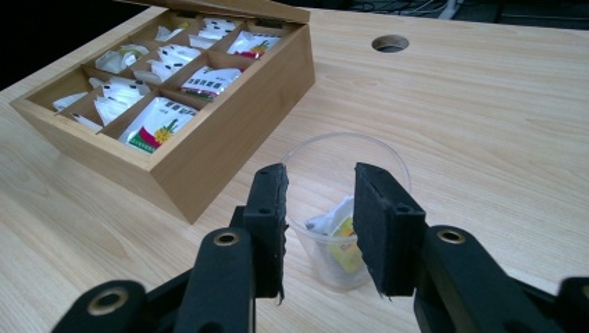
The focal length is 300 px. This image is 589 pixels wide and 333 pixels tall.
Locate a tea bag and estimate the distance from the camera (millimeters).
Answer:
(334,229), 198 millimeters

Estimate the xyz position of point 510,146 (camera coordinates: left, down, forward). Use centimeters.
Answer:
(-19.4, -1.8, 26.9)

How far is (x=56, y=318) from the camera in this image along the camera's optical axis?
22.8cm

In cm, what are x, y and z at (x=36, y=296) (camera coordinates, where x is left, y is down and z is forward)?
(20.8, 10.5, 24.2)

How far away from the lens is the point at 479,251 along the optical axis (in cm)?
6.4

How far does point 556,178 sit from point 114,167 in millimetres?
365

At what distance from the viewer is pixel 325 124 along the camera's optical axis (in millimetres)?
326

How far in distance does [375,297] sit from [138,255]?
19.3 cm

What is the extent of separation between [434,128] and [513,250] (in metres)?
0.132

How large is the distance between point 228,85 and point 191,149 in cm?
7.8

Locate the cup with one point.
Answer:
(388,160)

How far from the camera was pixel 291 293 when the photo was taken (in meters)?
0.214

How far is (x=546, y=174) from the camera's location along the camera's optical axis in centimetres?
24.5

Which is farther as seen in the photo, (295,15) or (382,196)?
(295,15)

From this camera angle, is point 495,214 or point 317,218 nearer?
point 317,218

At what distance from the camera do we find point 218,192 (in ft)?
0.925

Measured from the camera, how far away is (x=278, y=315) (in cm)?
20.5

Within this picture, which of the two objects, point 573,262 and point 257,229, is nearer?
point 257,229

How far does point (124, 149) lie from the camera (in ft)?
0.755
